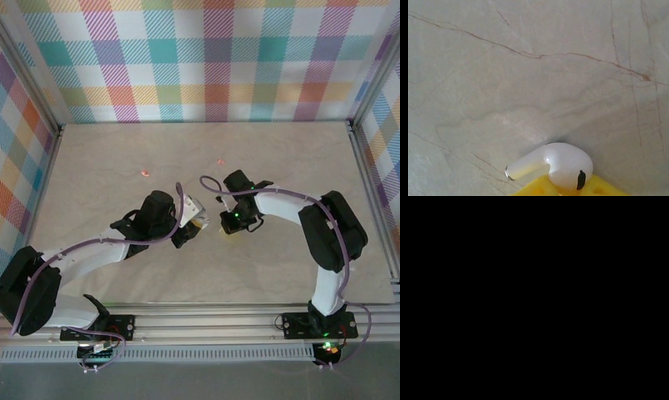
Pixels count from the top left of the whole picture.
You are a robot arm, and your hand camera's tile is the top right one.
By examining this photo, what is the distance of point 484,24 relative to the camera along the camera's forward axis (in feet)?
0.31

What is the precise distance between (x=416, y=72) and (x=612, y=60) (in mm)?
80

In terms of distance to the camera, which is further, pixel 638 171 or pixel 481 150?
pixel 481 150

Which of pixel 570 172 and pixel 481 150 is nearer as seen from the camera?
pixel 570 172

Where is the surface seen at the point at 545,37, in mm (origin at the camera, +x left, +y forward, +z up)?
(-3, 86, 21)

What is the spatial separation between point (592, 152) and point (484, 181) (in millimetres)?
50

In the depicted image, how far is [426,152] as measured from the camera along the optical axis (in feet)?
0.39

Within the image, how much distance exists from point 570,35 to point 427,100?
67mm

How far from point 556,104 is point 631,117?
0.086 feet

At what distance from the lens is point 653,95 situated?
3.06 inches

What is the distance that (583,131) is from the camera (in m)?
0.09

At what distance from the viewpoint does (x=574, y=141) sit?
0.09m

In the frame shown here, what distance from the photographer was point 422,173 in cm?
12.4

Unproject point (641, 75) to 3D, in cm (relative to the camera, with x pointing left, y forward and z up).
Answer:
(-3.3, 7.8, 0.7)

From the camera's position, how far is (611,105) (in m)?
0.08

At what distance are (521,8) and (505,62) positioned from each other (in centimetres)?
2.0

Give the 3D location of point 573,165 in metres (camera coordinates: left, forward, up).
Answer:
(-0.012, 0.086, -0.023)

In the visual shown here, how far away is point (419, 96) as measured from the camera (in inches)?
4.45

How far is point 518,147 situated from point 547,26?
0.05m

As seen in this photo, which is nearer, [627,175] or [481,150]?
[627,175]

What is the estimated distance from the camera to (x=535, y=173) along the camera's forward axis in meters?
0.10
